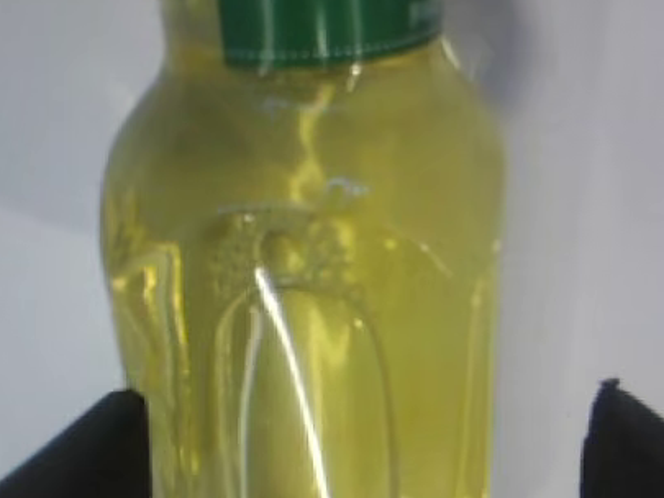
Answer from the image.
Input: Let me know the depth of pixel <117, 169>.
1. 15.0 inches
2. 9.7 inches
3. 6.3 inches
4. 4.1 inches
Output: 3
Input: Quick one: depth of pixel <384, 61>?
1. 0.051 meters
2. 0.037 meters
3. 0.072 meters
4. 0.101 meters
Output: 4
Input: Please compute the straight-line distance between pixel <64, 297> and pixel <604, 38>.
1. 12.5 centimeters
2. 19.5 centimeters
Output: 1
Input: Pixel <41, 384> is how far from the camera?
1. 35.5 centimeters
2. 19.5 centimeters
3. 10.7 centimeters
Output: 2
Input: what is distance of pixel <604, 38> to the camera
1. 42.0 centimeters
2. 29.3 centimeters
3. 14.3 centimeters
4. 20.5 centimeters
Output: 3
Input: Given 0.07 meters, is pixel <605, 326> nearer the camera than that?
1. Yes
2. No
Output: 2
